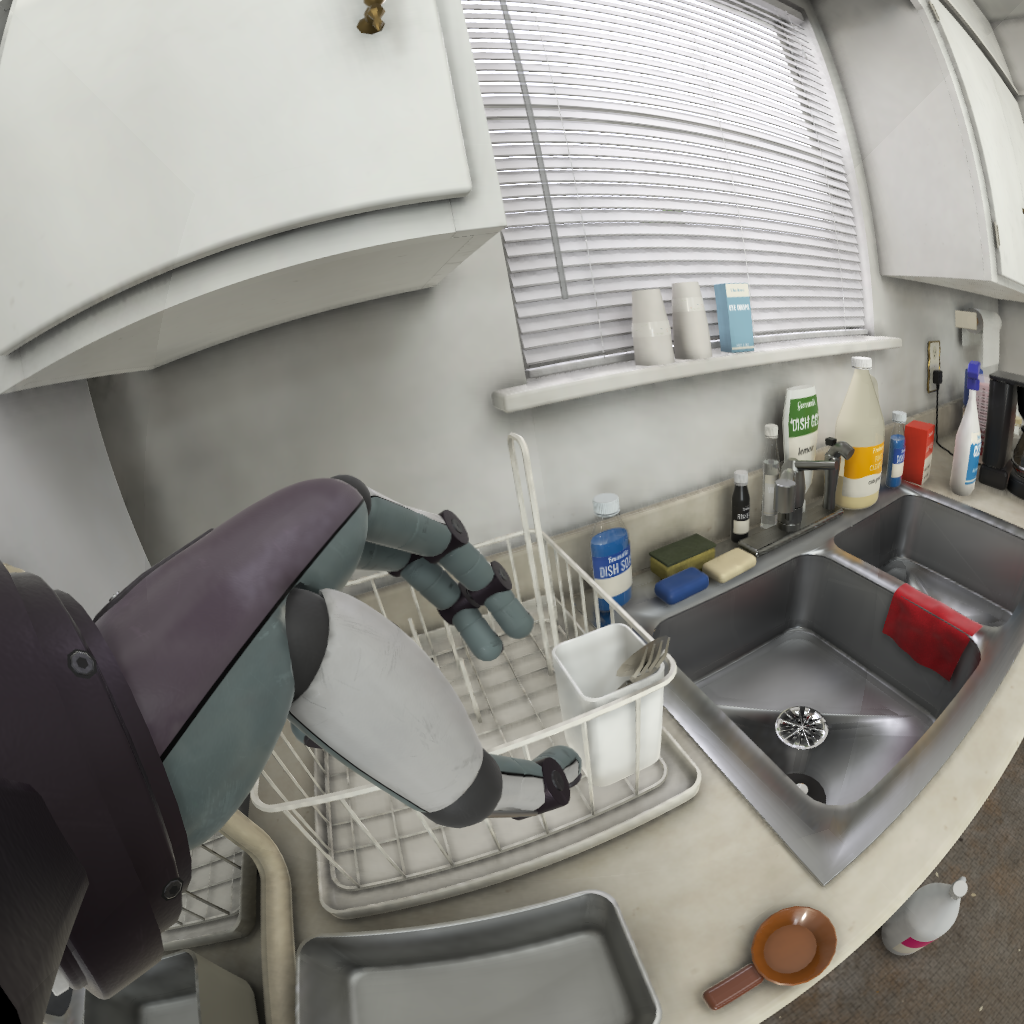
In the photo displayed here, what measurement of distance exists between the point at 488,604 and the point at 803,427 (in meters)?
0.75

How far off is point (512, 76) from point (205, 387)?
594 millimetres

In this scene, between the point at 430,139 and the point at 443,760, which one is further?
the point at 430,139

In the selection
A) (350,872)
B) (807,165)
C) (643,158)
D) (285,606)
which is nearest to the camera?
(285,606)

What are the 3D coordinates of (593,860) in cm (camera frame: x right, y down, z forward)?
(6.9, 29.6, 31.8)

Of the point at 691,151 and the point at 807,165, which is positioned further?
the point at 807,165

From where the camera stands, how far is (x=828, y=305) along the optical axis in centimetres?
74.9

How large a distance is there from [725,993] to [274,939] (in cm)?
34.4

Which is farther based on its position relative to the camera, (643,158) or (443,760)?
(643,158)

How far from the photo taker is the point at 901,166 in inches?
21.91

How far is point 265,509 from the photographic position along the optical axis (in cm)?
9.0

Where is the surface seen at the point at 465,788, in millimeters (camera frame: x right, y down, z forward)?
(-10, 60, 89)

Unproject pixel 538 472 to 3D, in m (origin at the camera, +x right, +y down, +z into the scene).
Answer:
(0.037, -0.054, 0.645)

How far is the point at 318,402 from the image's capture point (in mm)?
523

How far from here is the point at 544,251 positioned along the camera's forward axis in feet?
1.85

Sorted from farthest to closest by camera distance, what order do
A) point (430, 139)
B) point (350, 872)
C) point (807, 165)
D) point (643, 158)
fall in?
1. point (807, 165)
2. point (643, 158)
3. point (350, 872)
4. point (430, 139)

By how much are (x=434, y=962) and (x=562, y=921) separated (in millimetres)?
109

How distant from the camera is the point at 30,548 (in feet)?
0.71

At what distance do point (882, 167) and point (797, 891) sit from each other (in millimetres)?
1274

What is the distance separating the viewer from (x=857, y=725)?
1.644 ft

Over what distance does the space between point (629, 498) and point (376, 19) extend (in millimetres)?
664

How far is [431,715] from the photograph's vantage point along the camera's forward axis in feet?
0.28

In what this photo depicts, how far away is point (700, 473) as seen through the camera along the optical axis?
0.74 meters
